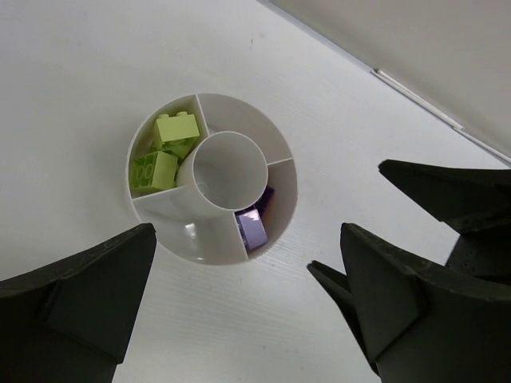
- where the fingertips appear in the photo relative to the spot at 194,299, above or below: Above.
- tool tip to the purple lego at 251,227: 12.8 centimeters.
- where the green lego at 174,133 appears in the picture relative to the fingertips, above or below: Above.
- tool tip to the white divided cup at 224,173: 17.1 centimeters.
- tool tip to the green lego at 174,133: 13.7 centimeters.
